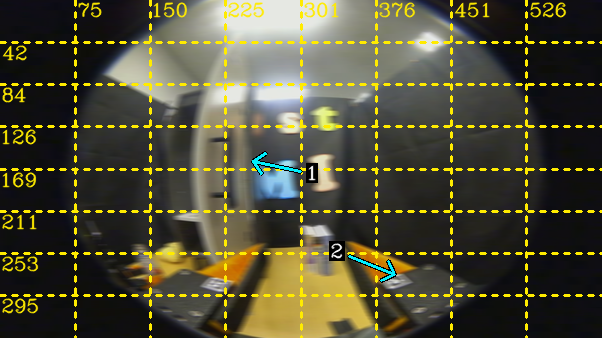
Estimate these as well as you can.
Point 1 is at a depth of 20.9 in.
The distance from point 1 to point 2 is 20.8 in.
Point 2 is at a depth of 2.7 in.
